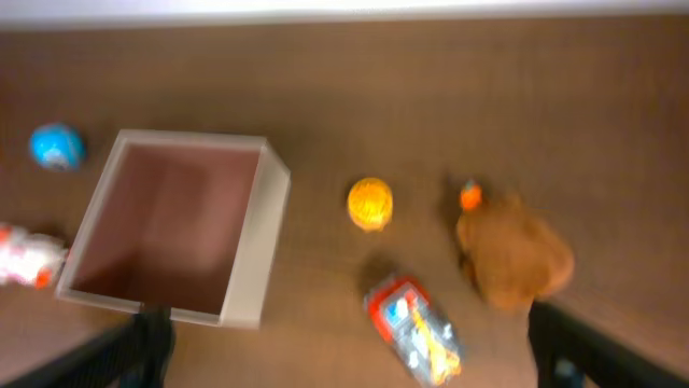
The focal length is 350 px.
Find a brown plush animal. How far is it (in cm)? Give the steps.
Position in the image: (520, 258)
Opposite edges: (462, 204), (548, 294)
Apparent span = √((548 - 462)² + (294 - 204)²) = 124 px
Physical span ≈ 11.6 cm
Depth = focal length × physical span / apparent span = 350 × 11.6 / 124 = 32.7 cm
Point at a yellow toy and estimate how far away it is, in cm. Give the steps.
Position in the image: (369, 199)
Opposite edges: (370, 178), (370, 231)
Apparent span = 231 - 178 = 53 px
Physical span ≈ 6.3 cm
Depth = focal length × physical span / apparent span = 350 × 6.3 / 53 = 41.6 cm
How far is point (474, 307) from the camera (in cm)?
37.6
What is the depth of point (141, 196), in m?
0.457
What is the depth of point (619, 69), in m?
0.449
